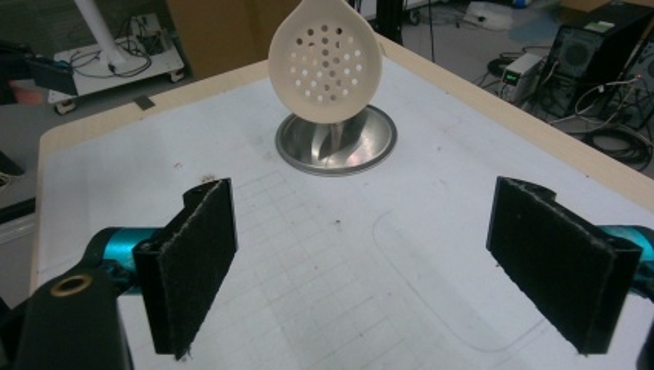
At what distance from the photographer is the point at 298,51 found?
1.081ft

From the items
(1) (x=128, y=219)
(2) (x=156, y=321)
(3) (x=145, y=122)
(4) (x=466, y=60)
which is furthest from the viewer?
(4) (x=466, y=60)

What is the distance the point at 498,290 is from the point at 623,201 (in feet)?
0.56

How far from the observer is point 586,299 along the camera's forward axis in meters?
0.07

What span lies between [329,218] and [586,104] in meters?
1.60

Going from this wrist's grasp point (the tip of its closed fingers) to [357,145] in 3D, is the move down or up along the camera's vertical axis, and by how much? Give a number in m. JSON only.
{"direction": "up", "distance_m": 0.051}

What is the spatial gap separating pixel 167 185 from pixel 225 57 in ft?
5.52

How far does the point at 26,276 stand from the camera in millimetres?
1060

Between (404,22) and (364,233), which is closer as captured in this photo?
(364,233)

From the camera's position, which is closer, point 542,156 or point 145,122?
point 542,156

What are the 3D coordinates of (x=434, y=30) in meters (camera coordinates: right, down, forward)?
(0.712, -1.025, 2.215)

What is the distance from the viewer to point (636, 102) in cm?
130.1

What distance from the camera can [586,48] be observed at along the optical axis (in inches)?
49.44

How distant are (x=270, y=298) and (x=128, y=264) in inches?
8.43

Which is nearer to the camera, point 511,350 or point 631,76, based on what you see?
point 511,350

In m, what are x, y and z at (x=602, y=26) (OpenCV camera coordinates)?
(1.034, -0.591, 1.250)

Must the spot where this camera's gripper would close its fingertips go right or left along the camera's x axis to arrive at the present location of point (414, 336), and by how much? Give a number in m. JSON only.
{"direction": "right", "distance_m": 0.054}

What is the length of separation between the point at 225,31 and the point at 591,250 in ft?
6.51

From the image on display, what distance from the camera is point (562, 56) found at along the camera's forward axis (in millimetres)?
1336

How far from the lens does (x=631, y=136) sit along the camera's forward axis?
1.32 m

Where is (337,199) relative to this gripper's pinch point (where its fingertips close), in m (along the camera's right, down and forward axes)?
(0.001, 0.009, 0.227)

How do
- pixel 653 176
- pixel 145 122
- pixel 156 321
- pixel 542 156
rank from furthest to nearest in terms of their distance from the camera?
1. pixel 653 176
2. pixel 145 122
3. pixel 542 156
4. pixel 156 321

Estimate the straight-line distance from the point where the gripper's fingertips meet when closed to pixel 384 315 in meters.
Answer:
0.17

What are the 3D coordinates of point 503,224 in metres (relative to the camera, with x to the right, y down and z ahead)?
(0.050, 0.011, 0.094)

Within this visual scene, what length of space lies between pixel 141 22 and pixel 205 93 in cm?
194.9

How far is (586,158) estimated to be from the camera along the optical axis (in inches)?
14.91

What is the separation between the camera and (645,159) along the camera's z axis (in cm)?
125.2
